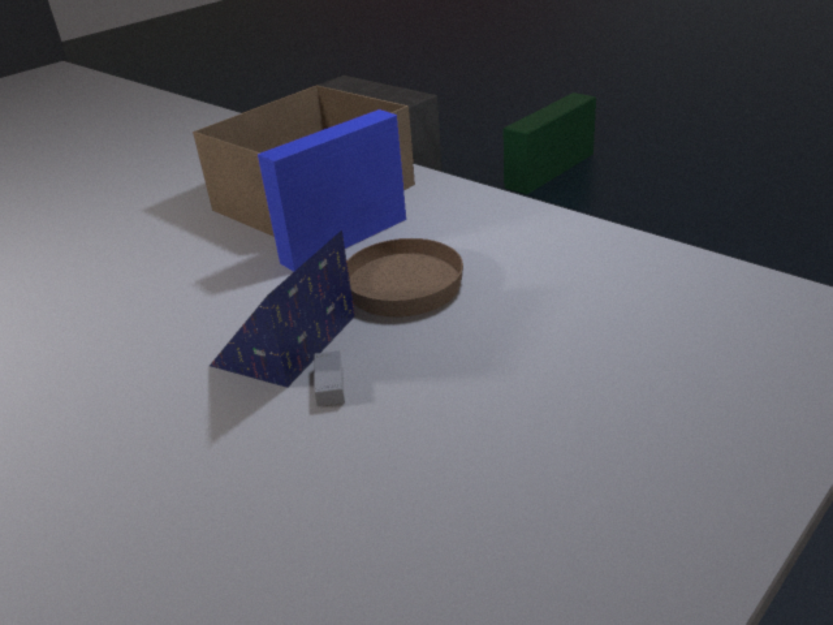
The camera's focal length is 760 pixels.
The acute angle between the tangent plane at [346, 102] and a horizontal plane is 90°.
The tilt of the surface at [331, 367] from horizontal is 0°.
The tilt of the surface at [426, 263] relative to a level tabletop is 0°.
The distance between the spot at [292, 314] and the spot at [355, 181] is 27 cm.
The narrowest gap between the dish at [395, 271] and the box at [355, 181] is 5 cm.
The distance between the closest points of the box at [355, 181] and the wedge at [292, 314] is 6 cm.
